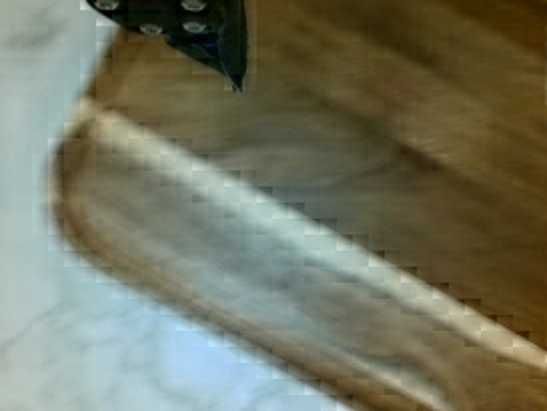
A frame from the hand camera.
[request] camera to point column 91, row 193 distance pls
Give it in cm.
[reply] Depth: 36.2 centimetres.
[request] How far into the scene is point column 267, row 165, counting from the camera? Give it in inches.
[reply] Around 14.6 inches.
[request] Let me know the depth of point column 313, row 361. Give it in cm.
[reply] Looks like 37.5 centimetres.
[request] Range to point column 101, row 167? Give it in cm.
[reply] 36.2 centimetres, roughly.
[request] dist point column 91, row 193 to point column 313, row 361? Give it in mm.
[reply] Estimated: 167 millimetres.
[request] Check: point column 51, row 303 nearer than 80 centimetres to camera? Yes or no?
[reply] yes
